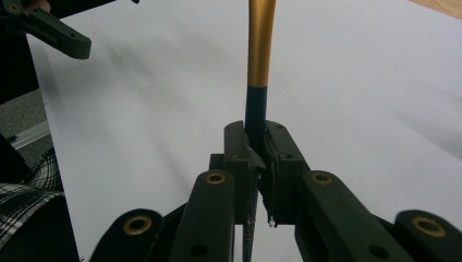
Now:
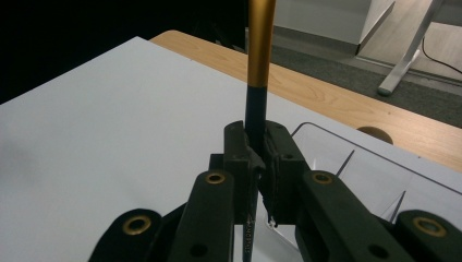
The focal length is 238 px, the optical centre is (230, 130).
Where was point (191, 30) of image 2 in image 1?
out of view
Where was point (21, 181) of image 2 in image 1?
[174, 57]
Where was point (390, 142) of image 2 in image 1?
out of view
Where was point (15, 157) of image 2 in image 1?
[164, 37]
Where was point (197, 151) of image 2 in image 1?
[363, 59]
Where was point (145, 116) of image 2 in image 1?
[293, 19]
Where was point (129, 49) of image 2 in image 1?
out of view
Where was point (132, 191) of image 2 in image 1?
[294, 83]
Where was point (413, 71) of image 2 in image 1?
out of view
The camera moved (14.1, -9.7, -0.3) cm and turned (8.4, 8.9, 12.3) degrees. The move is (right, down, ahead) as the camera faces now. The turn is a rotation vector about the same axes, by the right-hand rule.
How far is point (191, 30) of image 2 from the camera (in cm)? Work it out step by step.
Match in image 1: out of view, so can't triangulate
Estimated depth ≈ 137.7 cm
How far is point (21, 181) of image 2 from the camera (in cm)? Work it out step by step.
Match in image 1: (174, 57)
Lens distortion: small
Without the rotation = (174, 57) rotated by (-8.4, -8.9, -12.3) degrees = (125, 108)
Disparity in x = 125 - 21 = 104 px
Pixels from centre = 125 - 230 = -105 px
Depth = (focal length × move right - pixels from centre × move ahead) / disparity = (238 × 14.1 - (-105) × (-0.3)) / 104 = (3355.8 - 31.5) / 104 = 3324.3 / 104 = 32.0 cm
